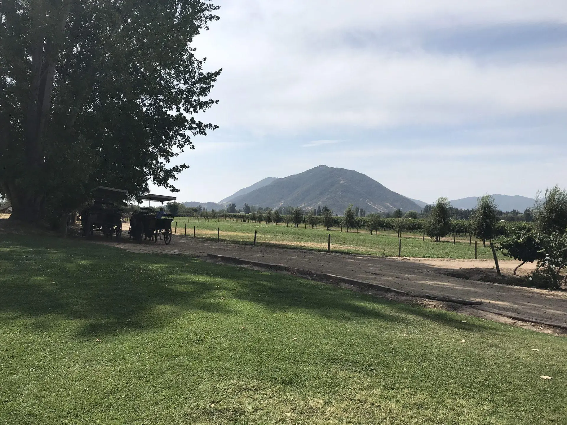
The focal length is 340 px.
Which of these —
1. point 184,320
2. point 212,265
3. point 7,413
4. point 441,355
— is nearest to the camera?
point 7,413

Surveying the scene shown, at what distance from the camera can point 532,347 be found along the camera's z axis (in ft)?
16.2

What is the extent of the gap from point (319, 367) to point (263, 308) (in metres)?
2.50

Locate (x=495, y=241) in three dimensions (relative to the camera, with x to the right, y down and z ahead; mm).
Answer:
(10768, 1476, 17094)

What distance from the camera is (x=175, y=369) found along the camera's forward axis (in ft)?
11.6

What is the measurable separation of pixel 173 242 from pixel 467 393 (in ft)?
71.0

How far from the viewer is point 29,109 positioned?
62.5 ft

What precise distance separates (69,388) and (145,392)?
69cm

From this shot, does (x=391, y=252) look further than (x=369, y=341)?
Yes

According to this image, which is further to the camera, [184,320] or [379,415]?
[184,320]

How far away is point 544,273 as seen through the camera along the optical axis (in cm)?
1361

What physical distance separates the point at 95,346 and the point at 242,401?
2.11 m

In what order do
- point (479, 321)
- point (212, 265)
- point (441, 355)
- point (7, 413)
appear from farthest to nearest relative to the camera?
point (212, 265)
point (479, 321)
point (441, 355)
point (7, 413)

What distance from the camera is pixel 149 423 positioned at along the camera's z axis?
2674mm

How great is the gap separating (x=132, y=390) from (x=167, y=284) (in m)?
4.82

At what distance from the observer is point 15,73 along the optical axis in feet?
61.5

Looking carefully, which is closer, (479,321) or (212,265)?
(479,321)

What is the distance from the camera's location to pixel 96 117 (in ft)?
65.5

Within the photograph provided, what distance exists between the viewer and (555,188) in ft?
80.0

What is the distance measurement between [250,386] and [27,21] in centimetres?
2287

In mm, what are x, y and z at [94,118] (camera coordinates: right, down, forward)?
(-11249, -5567, 20000)

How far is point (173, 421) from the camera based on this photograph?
2713mm

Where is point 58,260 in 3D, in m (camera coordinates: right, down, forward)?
(-6.75, 1.44, 10.12)
